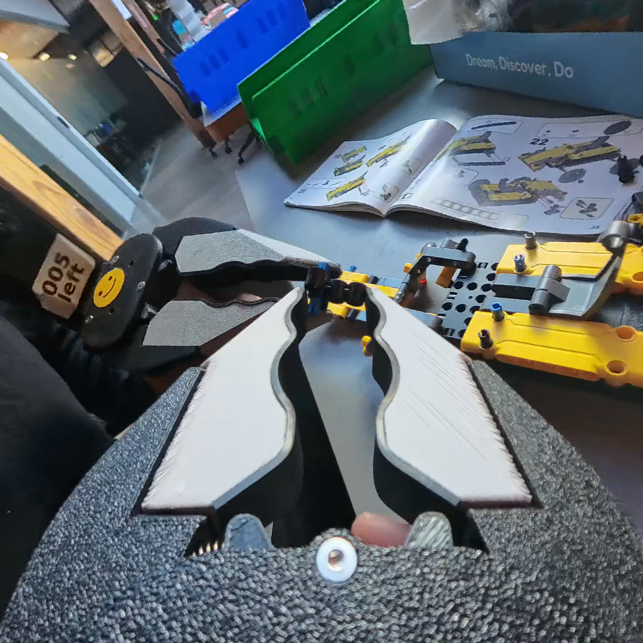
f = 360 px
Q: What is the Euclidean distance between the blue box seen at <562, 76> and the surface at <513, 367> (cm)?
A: ~26.1cm.
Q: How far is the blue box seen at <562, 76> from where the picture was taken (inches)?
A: ~11.2in.
